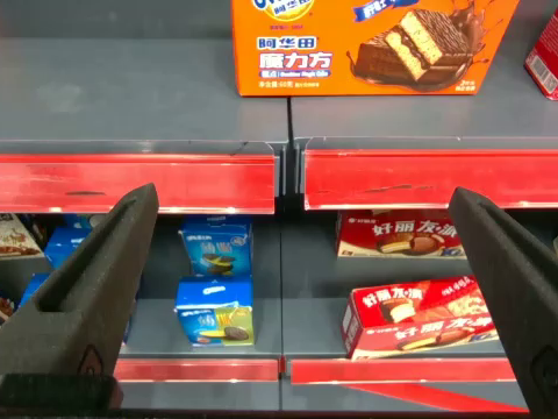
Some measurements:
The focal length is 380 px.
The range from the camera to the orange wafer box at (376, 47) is 25 centimeters.
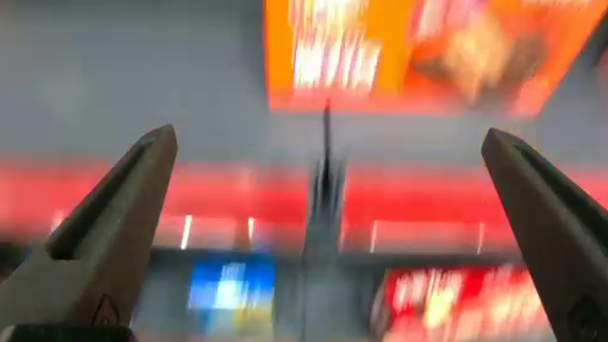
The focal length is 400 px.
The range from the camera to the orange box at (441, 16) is 21 centimeters.
